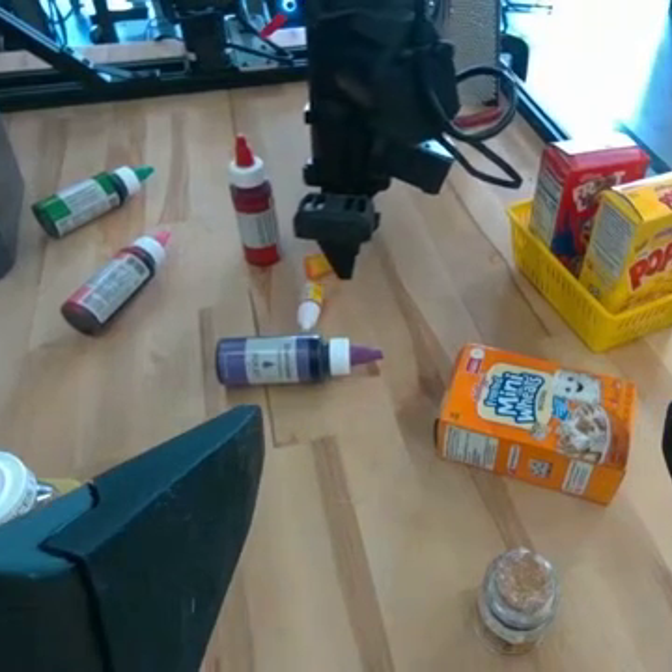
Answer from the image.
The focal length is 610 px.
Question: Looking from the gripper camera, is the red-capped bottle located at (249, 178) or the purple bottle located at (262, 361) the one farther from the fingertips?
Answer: red-capped bottle

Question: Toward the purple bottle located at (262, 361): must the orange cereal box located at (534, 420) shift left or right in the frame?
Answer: left

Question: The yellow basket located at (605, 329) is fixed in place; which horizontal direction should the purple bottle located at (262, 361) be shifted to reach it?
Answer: right

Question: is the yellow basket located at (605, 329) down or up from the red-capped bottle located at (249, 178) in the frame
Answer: down

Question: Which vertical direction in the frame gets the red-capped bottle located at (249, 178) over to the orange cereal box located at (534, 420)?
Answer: down

